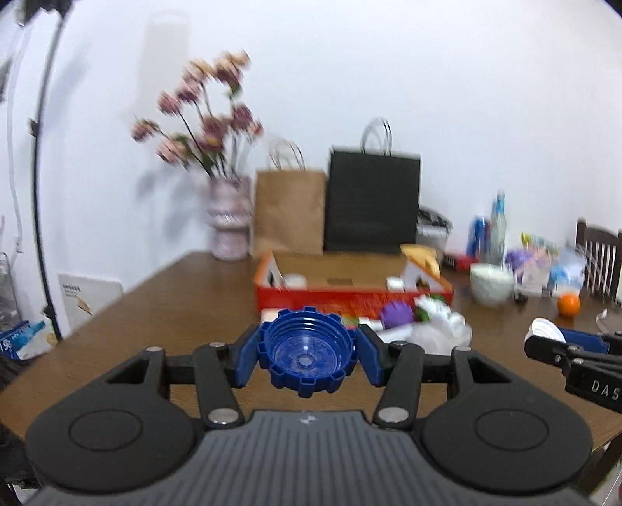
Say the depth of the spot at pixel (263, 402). It's 28.8 cm away.
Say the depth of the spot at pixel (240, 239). It's 82.6 cm away.
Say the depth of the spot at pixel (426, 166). It's 84.0 cm away.
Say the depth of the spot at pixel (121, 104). It's 79.5 cm away.
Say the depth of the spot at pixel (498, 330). It's 45.0 cm away.
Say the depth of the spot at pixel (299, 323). It's 15.1 cm away.
